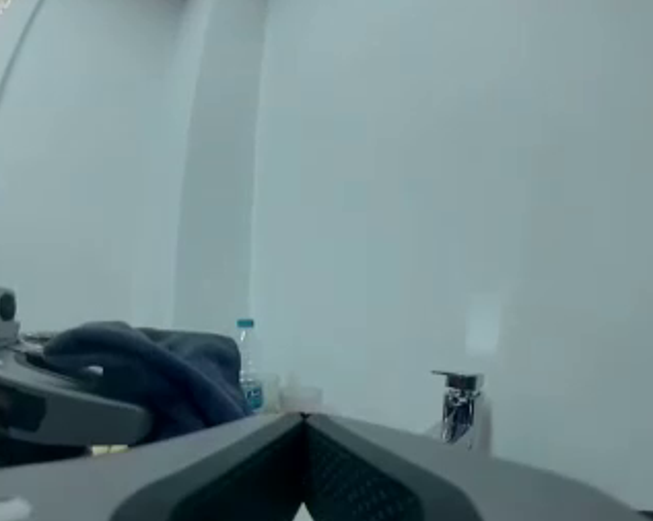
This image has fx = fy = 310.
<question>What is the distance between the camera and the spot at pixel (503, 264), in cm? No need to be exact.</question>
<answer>I'd say 40 centimeters.</answer>
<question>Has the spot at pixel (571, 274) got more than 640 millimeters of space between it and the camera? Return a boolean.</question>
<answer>false</answer>
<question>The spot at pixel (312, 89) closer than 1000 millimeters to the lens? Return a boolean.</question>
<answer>true</answer>
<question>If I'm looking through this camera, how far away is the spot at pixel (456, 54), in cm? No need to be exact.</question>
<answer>Its depth is about 46 centimeters.</answer>
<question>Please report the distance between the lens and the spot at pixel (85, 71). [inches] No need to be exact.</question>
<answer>The depth is 29 inches.</answer>
